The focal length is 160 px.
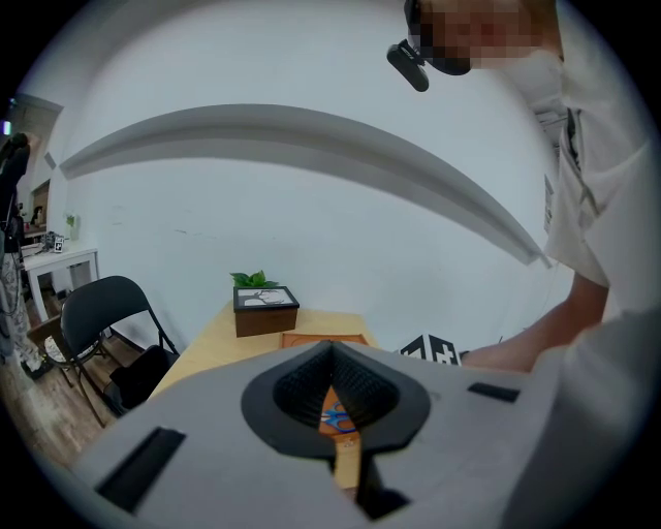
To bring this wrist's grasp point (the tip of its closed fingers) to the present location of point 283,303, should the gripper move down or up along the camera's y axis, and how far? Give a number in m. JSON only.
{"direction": "down", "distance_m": 0.077}

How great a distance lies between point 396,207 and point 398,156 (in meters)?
0.227

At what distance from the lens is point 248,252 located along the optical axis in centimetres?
62.9

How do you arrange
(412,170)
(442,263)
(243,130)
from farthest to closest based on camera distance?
(442,263)
(412,170)
(243,130)

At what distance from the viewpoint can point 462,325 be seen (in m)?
0.921

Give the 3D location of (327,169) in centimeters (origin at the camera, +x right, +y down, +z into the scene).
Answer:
(-1.4, -39.5, 59.0)

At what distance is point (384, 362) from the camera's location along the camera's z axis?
71 mm

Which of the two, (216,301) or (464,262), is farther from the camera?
(464,262)

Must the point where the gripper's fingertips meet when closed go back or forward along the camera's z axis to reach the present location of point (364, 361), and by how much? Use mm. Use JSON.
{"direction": "back", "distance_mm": 37}

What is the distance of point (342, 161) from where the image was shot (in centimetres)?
58.8

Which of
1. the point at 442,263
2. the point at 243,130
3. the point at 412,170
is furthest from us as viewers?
the point at 442,263

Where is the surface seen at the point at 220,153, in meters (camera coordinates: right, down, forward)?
(-0.488, -0.491, 0.513)

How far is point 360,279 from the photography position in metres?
0.715

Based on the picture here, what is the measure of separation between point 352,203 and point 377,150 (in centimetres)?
26.2

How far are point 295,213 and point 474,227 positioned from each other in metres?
1.040

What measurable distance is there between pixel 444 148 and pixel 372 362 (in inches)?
31.70

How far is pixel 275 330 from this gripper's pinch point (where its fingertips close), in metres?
0.471

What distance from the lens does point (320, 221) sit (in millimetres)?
636

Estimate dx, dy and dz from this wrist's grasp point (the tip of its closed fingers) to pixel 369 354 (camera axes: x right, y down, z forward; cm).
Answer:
(1.4, -0.1, -2.8)

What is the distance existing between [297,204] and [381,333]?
0.785 metres

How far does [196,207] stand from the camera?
55.4 cm

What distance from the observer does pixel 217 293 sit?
25.59 inches

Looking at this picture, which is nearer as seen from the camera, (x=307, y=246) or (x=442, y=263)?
(x=307, y=246)

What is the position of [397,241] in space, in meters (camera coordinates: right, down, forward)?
(0.310, -0.110, 0.696)

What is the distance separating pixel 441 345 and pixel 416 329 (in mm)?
814

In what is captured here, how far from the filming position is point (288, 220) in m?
0.620

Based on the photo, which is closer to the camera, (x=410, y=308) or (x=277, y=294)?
(x=277, y=294)
